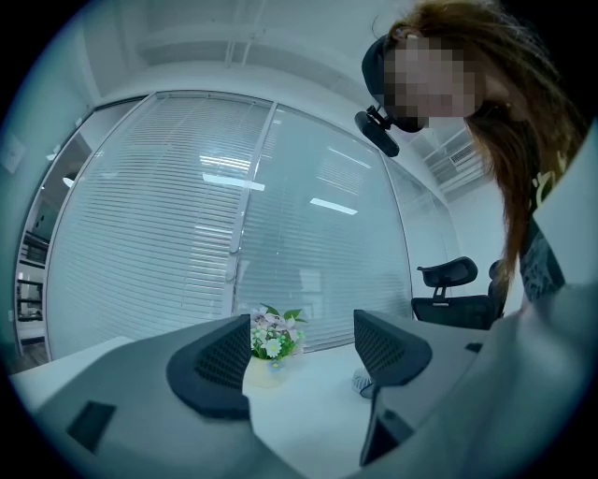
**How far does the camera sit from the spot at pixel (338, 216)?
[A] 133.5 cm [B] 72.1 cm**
[B]

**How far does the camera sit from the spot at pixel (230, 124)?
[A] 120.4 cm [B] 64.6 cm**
[B]

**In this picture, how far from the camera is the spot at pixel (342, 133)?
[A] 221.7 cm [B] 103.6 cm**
[B]

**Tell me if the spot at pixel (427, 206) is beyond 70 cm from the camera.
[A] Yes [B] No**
[A]

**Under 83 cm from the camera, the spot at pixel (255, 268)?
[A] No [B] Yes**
[B]

